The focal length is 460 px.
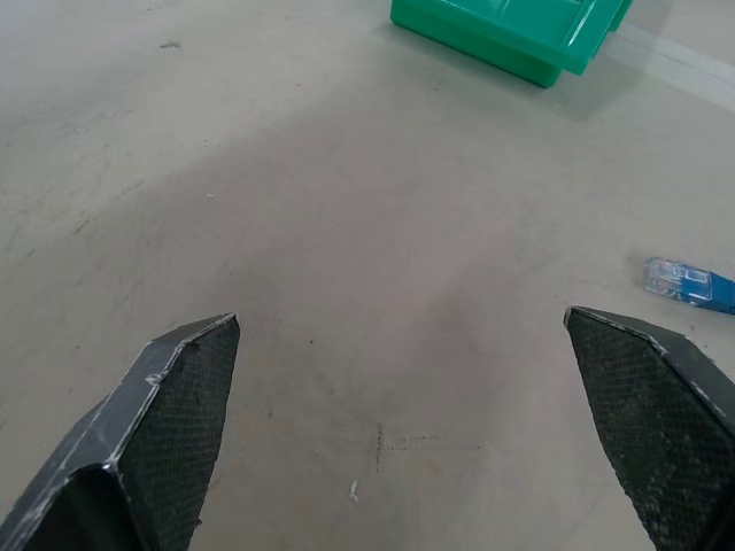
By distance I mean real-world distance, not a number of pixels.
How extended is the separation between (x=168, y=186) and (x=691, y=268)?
18.6 cm

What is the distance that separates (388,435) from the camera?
0.118 meters

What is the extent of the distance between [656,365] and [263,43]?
21.7 centimetres

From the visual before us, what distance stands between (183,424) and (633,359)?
3.00 inches

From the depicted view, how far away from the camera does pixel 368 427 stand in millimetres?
118

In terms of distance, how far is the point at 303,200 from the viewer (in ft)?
0.528

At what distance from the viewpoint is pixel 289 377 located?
123 mm

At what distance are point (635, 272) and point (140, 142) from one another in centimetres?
18.8

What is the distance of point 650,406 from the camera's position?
7.2 centimetres

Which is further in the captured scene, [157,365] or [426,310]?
[426,310]

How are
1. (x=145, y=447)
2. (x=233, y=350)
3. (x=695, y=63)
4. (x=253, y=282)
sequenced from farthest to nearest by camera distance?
(x=695, y=63)
(x=253, y=282)
(x=233, y=350)
(x=145, y=447)

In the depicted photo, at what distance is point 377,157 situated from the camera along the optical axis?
7.05 inches

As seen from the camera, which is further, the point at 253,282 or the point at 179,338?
the point at 253,282

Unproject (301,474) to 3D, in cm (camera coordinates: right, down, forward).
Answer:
(-1.5, 4.8, 10.8)

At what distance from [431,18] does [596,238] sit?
0.430 ft

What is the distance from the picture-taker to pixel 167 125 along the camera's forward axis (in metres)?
0.176

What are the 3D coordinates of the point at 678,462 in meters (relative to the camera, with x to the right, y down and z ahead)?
(0.047, 0.027, 0.066)

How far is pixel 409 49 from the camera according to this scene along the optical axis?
231 millimetres

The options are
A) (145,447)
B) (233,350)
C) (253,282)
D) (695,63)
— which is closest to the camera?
(145,447)

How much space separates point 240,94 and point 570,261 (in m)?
0.149

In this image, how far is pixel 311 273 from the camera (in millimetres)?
143

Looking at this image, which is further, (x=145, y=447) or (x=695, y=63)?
(x=695, y=63)

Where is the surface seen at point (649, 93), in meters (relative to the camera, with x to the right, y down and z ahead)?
(0.152, -0.097, 0.235)
